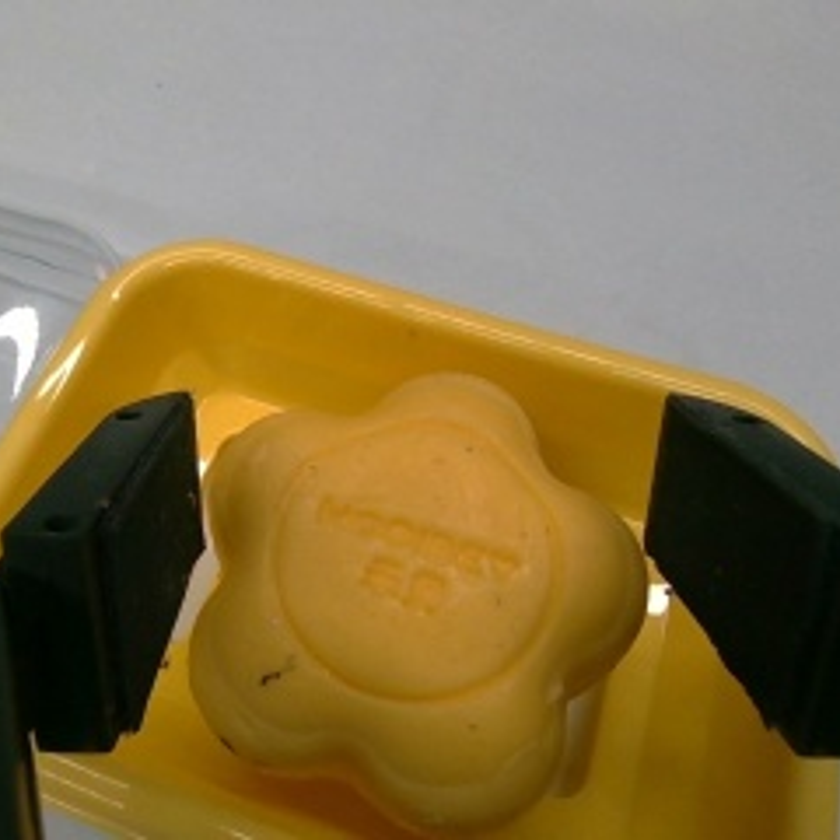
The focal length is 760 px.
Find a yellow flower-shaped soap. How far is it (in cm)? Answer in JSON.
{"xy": [414, 593], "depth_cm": 9.7}
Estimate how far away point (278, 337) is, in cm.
14.5
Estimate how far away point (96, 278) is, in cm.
18.1
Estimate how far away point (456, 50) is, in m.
0.22
